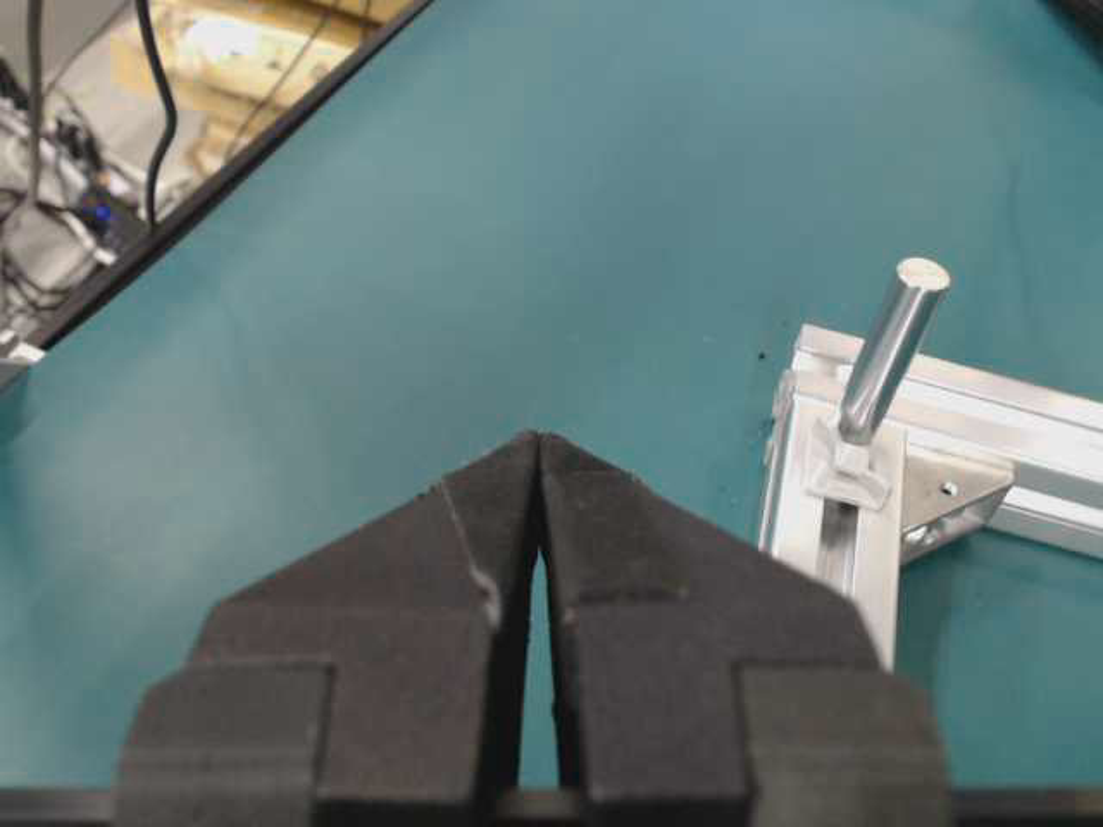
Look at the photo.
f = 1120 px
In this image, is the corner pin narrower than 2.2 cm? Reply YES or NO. YES
